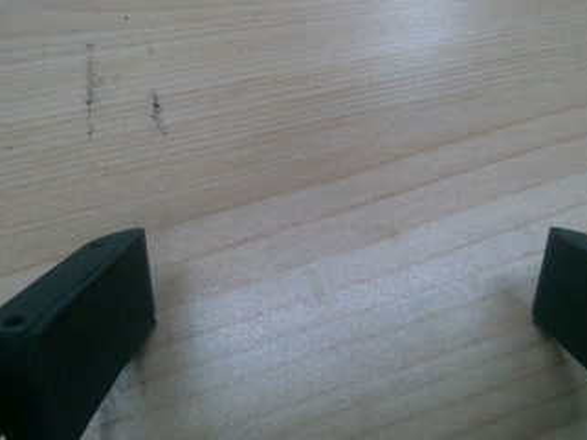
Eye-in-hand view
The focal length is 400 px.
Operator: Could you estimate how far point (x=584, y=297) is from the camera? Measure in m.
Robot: It's about 0.072 metres away.
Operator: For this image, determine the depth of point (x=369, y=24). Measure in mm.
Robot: Estimated at 143 millimetres.
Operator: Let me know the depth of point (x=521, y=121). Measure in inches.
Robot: 4.9 inches.
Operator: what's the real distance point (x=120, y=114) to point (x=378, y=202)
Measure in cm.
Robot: Looks like 8.6 centimetres.
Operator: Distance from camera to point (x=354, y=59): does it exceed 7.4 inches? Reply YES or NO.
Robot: NO
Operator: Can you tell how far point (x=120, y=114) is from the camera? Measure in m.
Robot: Maybe 0.128 metres.
